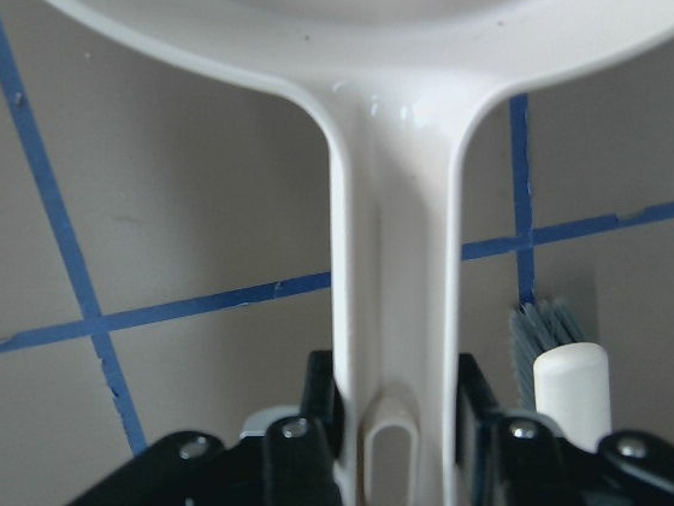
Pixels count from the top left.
Prompt: Give me the depth of the point at column 562, row 236. Round it.
Response: 0.32 m.

Prompt: Give me the depth of the point at column 57, row 316. Round it.
Response: 0.30 m.

Prompt: Give me the depth of the point at column 541, row 263. Round it.
Response: 0.32 m.

Prompt: Give me the depth of the point at column 228, row 404. Round it.
Response: 0.32 m.

Prompt: Give me the depth of the point at column 135, row 313. Round it.
Response: 0.31 m.

Prompt: Give me the depth of the point at column 57, row 366. Round it.
Response: 0.31 m.

